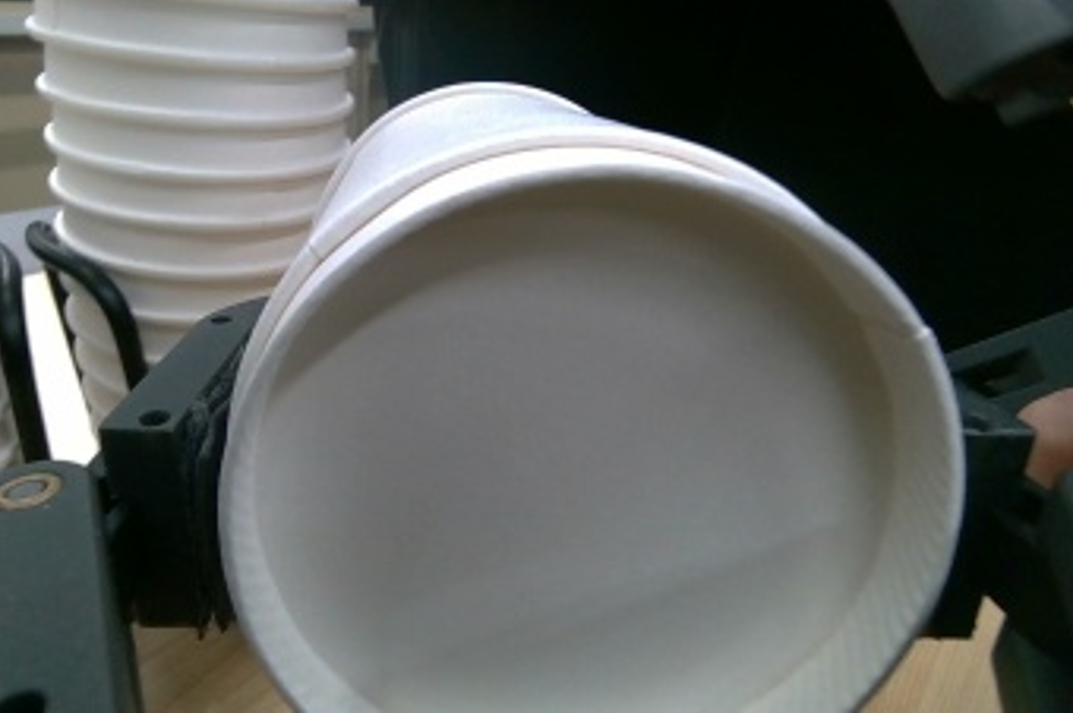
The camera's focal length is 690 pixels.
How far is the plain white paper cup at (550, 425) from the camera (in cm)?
6.7
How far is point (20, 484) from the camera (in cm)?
6.9
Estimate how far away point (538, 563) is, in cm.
7.3
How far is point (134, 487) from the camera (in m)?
0.072
